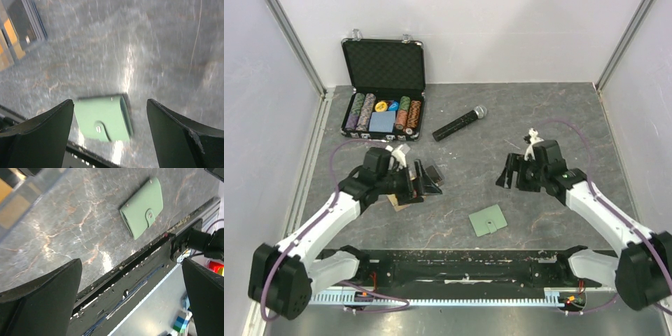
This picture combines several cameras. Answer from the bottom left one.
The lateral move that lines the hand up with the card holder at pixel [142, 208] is 19 millimeters right.
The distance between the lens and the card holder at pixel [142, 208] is 327 millimeters.
